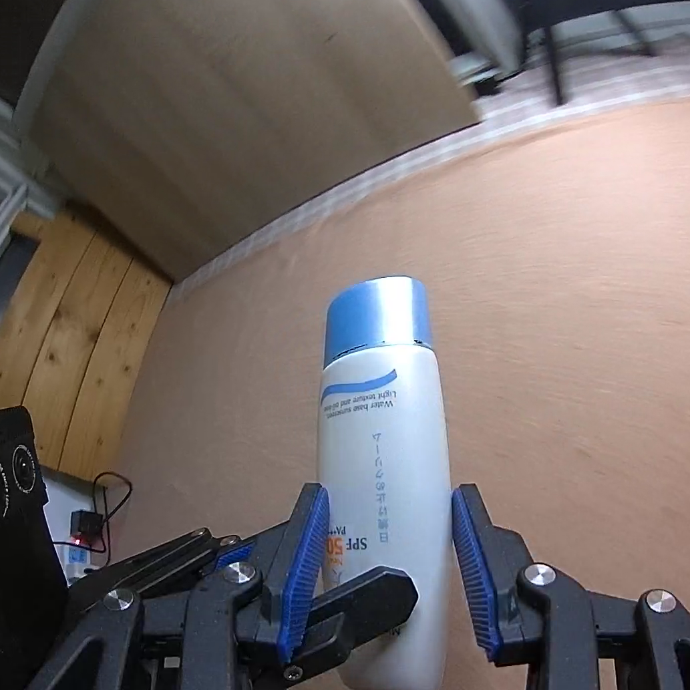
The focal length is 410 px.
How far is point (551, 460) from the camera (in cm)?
19.7
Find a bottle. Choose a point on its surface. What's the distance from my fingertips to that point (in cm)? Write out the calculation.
Where the fingertips would meet: at (391, 501), depth ≈ 12.9 cm
Bottle: at (384, 451), depth ≈ 11.5 cm
Ahead = object depth - fingertip depth = 11.5 - 12.9 = -1.4 cm
Right of the fingertips ≈ -0.2 cm
Down from the fingertips ≈ -1.9 cm
Straight-line distance = √(ahead² + right² + down²) = √((-1.4)² + (-0.2)² + (-1.9)²) = 2.4 cm
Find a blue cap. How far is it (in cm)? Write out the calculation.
Position in the image: (373, 313)
Edges: (326, 327), (427, 308)
Apparent span = √((427 - 326)² + (327 - 308)²) = 103 px
True span ≈ 3.5 cm
Distance from the camera = focal length × true span / apparent span = 410 × 3.5 / 103 = 13.9 cm
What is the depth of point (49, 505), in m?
0.48
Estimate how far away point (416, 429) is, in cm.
11.8
